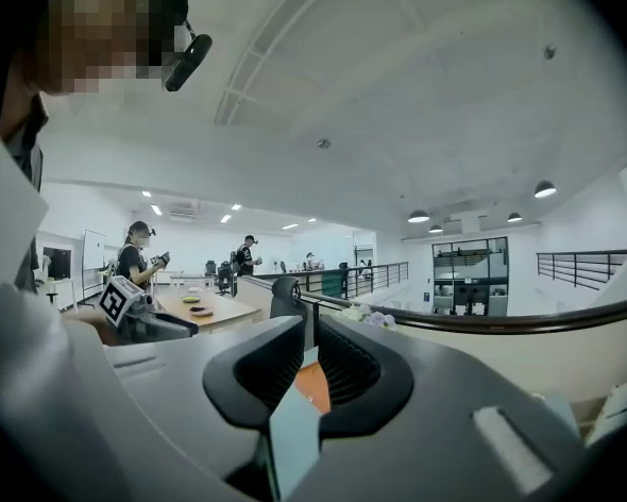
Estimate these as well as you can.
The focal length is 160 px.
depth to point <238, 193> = 2239 millimetres
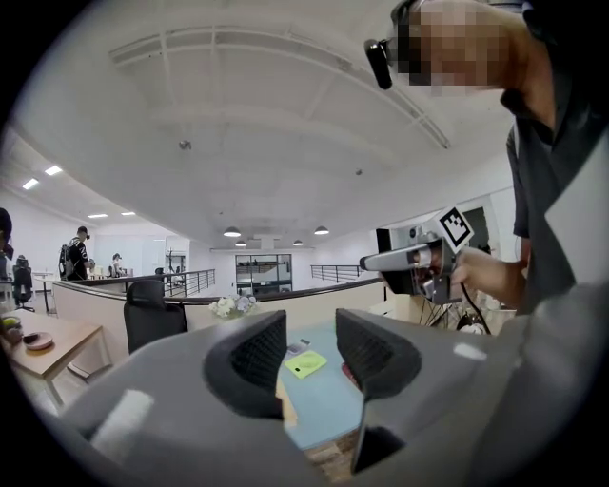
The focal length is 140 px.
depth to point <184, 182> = 2741 millimetres
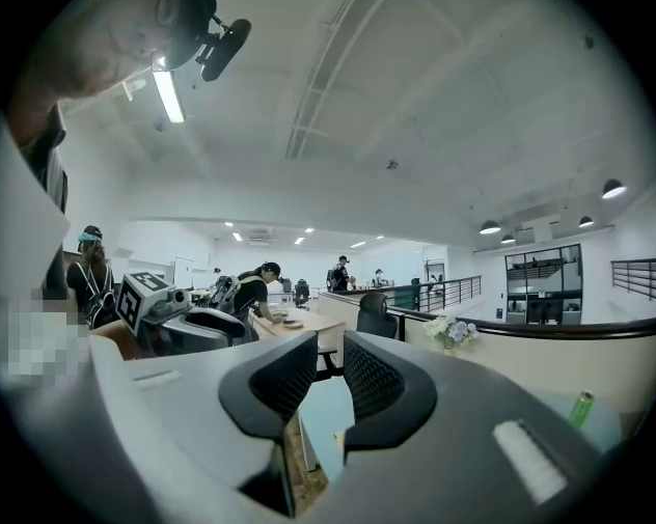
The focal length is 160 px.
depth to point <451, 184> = 2898 millimetres
